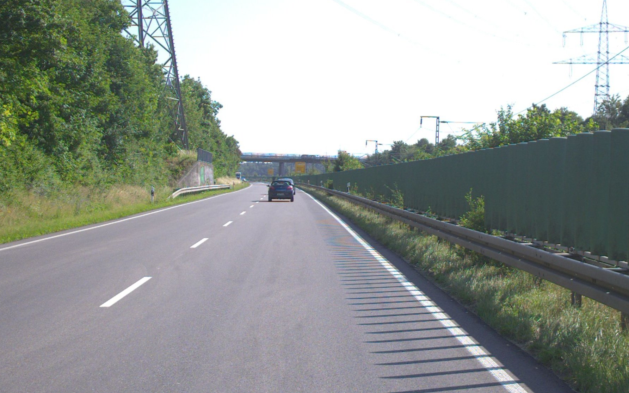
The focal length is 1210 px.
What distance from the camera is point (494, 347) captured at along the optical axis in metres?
11.0

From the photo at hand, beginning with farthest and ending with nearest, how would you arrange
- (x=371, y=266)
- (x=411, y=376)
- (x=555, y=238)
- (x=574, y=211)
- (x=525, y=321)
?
(x=371, y=266)
(x=555, y=238)
(x=574, y=211)
(x=525, y=321)
(x=411, y=376)

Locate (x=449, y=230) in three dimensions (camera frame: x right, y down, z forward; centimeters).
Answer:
(247, 62, 2208)

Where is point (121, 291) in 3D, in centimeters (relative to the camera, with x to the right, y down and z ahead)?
(-258, 125, 1613)

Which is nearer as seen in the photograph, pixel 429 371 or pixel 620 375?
pixel 620 375

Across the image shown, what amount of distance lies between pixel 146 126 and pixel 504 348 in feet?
200

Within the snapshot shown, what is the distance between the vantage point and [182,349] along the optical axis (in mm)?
10713

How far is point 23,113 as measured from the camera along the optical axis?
141ft

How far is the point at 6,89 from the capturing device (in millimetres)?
41119

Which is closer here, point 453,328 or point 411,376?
point 411,376

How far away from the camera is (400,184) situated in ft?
122

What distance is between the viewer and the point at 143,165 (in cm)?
7745

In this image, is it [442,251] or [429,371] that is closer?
[429,371]

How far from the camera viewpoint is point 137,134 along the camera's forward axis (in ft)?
223

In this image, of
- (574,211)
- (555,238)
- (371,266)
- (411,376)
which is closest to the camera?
(411,376)

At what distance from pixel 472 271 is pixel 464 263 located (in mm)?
1936

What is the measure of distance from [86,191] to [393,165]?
60.9 ft

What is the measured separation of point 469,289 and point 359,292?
4.76 ft

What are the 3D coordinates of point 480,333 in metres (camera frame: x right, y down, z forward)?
(1.64, 1.35, 11.98)

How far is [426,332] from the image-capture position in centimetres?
1209

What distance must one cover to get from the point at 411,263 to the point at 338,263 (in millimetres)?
1330

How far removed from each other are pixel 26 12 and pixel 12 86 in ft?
19.9

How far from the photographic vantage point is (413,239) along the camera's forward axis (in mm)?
27798
